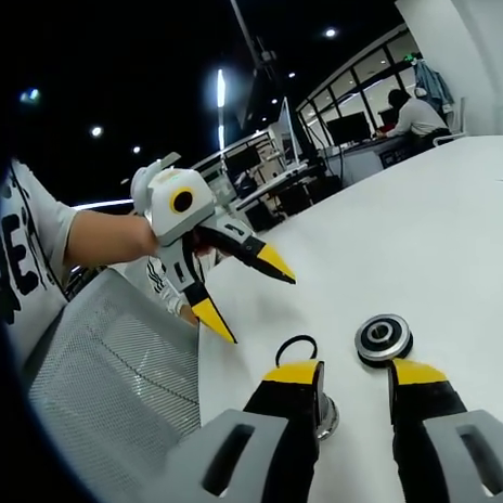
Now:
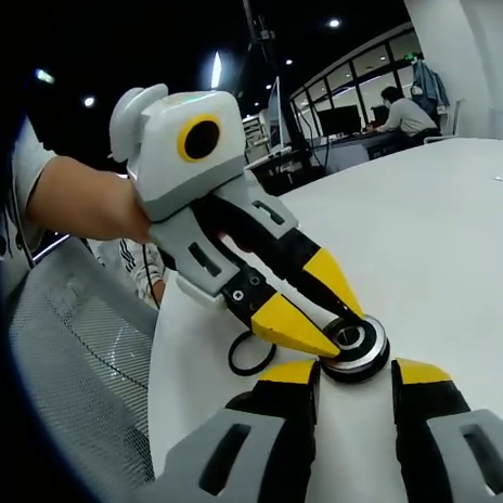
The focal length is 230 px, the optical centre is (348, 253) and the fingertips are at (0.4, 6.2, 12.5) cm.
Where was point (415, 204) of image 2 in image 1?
[427, 214]
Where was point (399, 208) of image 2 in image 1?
[412, 219]
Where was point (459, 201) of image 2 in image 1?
[466, 207]
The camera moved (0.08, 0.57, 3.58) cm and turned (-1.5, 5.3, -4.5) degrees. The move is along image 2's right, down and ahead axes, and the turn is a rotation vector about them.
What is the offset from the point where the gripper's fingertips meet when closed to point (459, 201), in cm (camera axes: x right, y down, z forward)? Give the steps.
In image 1: (466, 207)
Lens distortion: too large to triangulate
Depth ~ 29.1 cm
Right of the camera ~ 15.6 cm
Down from the camera ~ -7.4 cm
Offset = (right, down, depth) - fingertips = (15.6, -7.4, 29.1) - (0.4, 6.2, 12.5) = (15.2, -13.6, 16.6) cm
Between the fingers? no
